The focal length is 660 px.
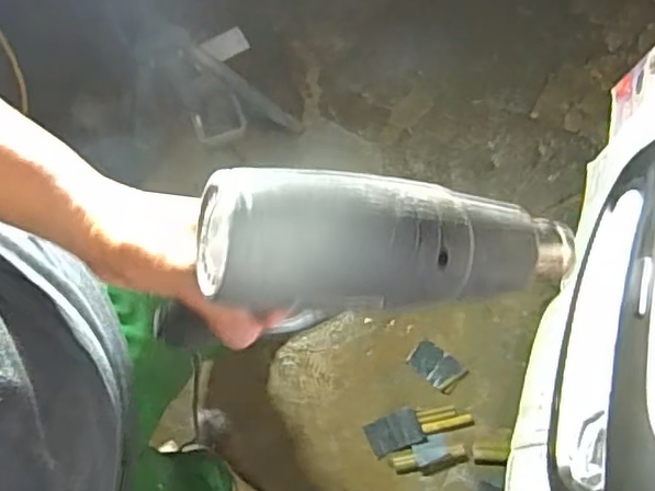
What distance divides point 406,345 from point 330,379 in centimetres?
17.6

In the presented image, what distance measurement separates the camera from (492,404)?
1340 mm

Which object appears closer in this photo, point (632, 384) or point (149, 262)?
point (149, 262)

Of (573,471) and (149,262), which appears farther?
(573,471)

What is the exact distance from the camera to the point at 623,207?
33.72 inches

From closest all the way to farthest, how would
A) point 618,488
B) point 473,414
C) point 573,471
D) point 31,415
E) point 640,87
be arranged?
point 31,415 → point 618,488 → point 573,471 → point 640,87 → point 473,414

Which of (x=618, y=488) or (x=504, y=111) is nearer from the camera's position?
(x=618, y=488)

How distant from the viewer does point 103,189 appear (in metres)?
0.38

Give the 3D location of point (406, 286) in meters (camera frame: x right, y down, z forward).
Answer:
(0.040, 0.021, 0.333)

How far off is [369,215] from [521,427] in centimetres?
97.2

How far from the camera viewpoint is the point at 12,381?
12.67 inches

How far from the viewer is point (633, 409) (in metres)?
0.66

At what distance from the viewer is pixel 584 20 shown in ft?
5.21

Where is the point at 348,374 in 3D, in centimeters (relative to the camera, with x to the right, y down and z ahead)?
(4.4, 27.2, 138.2)

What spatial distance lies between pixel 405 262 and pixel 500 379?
1114 millimetres

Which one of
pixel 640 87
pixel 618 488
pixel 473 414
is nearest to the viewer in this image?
pixel 618 488

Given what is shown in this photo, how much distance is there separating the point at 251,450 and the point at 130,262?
3.559ft

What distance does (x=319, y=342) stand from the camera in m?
1.41

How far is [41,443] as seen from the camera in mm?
331

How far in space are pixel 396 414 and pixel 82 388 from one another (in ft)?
3.37

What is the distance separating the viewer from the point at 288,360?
4.627ft

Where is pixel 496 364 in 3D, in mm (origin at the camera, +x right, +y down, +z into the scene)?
(355, 250, 1372)

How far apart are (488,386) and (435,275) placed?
1089 millimetres
